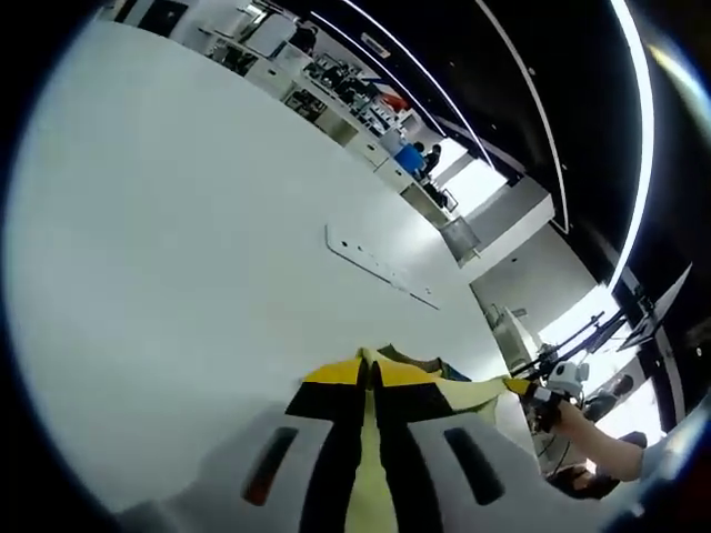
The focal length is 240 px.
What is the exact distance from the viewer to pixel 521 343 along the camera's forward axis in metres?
1.63

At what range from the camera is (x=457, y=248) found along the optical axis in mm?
2697

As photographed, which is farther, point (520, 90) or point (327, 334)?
point (520, 90)

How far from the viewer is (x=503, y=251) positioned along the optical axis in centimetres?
400.6

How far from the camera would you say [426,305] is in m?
0.43

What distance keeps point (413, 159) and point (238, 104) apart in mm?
2215

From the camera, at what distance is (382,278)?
363mm

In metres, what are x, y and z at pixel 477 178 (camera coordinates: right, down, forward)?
(2.898, -2.169, 5.399)

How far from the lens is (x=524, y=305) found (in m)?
3.93

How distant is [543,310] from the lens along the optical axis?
3.60 m

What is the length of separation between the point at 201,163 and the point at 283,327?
0.21m

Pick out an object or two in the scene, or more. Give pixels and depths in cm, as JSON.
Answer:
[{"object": "white table", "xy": [166, 255], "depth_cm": 12.7}]

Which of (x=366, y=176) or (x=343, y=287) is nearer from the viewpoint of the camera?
(x=343, y=287)

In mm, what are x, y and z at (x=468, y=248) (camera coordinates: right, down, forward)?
(1234, -154, 2662)

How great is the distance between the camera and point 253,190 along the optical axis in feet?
0.84

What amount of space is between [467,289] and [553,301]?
4.33m

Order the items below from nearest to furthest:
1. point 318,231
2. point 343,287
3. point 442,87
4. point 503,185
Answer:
point 343,287 < point 318,231 < point 442,87 < point 503,185

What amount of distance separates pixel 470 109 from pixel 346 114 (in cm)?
331.5
